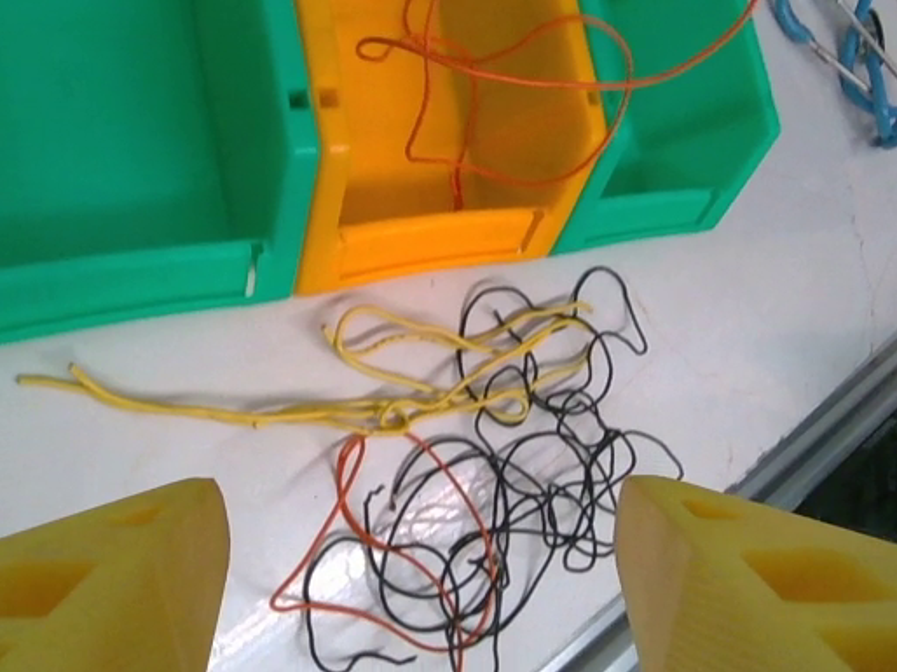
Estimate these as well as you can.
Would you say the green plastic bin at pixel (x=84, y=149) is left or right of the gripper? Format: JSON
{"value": "left"}
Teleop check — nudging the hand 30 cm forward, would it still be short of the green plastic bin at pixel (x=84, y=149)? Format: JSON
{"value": false}
